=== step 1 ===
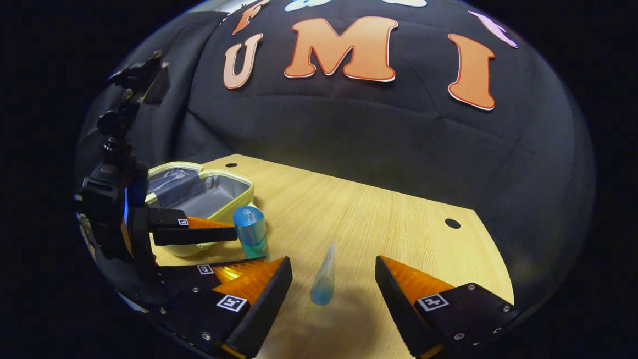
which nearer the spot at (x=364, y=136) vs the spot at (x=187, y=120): the spot at (x=364, y=136)
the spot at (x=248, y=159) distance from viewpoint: 0.753 m
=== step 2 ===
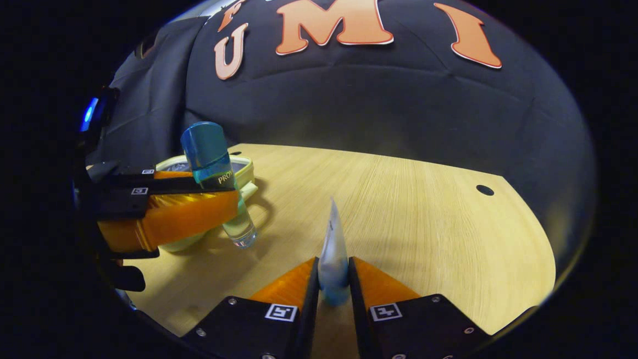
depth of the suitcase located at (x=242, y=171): 0.314 m
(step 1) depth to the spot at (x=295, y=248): 0.304 m
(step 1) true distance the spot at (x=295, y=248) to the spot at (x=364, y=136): 0.420 m
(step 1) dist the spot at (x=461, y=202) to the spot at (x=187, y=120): 1.214 m
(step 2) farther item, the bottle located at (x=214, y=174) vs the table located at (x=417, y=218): the table
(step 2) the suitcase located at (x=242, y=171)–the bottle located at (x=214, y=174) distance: 0.152 m
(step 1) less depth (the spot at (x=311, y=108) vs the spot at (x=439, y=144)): the spot at (x=439, y=144)
